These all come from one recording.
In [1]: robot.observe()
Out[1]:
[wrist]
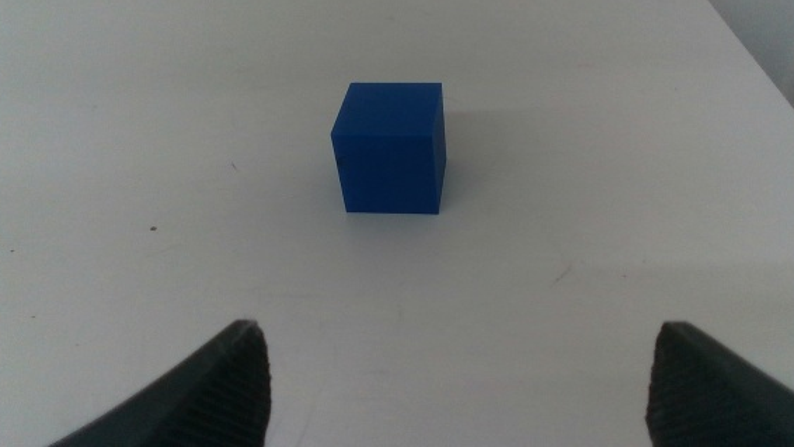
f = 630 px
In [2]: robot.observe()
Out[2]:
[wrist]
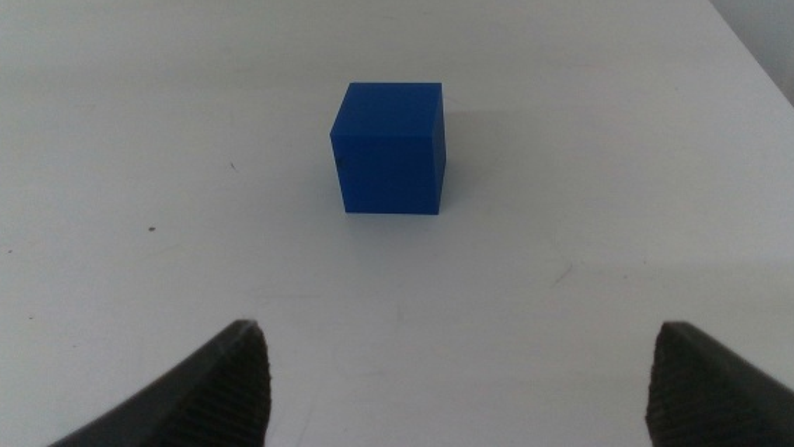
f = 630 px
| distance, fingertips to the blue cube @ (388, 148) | 20.1cm |
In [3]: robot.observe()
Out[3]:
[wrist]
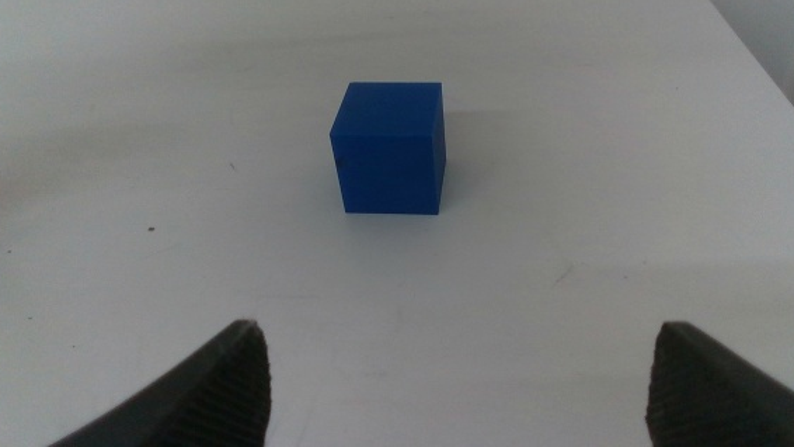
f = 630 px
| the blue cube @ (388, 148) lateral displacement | left by 2.6cm |
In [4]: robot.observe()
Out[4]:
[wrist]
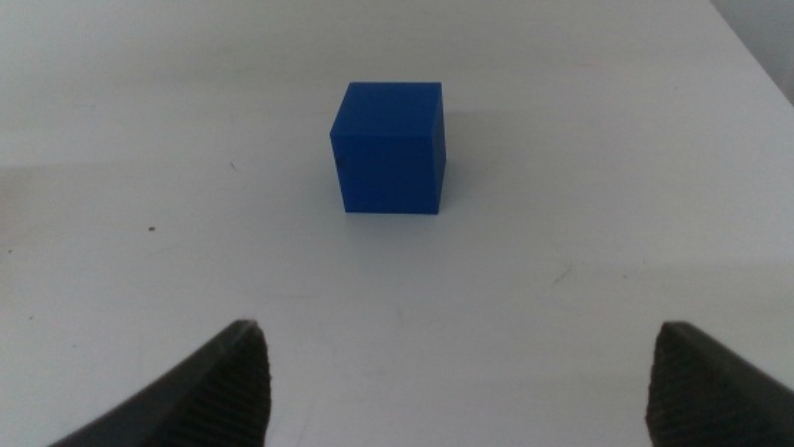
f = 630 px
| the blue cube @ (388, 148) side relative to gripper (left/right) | left |
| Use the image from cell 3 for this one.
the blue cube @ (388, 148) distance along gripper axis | 20.0cm |
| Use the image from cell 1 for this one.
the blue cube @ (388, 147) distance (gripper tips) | 20.0cm |
